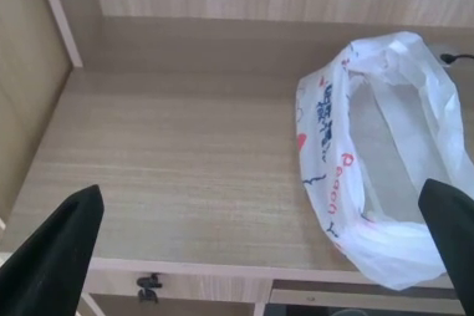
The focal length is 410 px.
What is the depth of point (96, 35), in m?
0.693
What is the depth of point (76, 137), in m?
0.563
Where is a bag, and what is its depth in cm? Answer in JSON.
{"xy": [380, 137], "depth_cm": 55.8}
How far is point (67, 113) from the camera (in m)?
0.590
